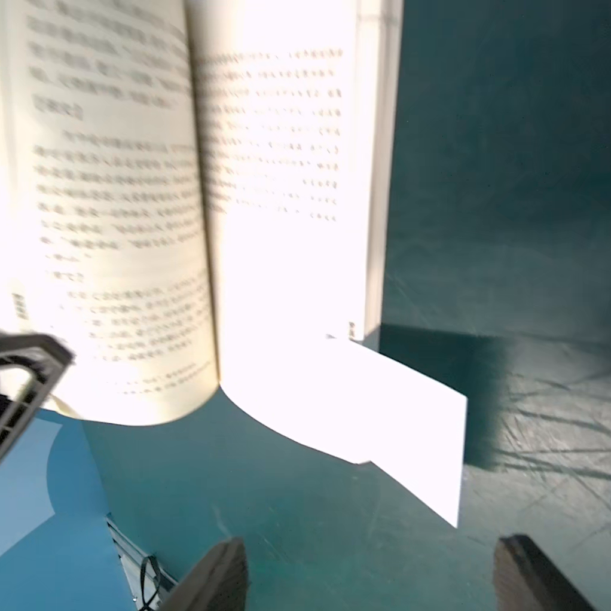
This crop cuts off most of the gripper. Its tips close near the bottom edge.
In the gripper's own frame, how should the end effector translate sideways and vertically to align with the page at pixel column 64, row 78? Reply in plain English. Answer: It's 0.108 m to the left and 0.103 m up.
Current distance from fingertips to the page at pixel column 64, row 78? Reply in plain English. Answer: About 0.180 m.
